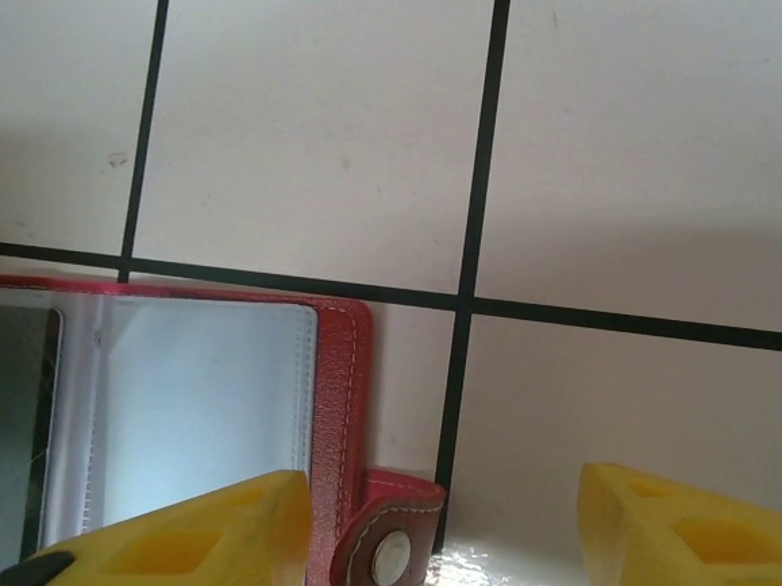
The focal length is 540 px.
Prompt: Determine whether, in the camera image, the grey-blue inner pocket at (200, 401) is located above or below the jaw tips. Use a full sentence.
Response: In the camera image, the grey-blue inner pocket at (200, 401) is above the jaw tips.

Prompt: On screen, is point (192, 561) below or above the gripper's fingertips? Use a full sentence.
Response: Point (192, 561) appears below the gripper's fingertips in the picture.

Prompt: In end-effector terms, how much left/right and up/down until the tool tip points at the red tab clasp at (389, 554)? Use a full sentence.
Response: To line the gripper up with the red tab clasp at (389, 554), it should move 1.1 cm left and 2.6 cm down.

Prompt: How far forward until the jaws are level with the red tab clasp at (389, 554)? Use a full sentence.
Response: The approach-axis offset between the TCP and the red tab clasp at (389, 554) is 0.8 cm.

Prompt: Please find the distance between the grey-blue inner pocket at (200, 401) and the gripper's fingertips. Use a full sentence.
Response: Distance from the claw tips to the grey-blue inner pocket at (200, 401) is estimated at 7.8 cm.

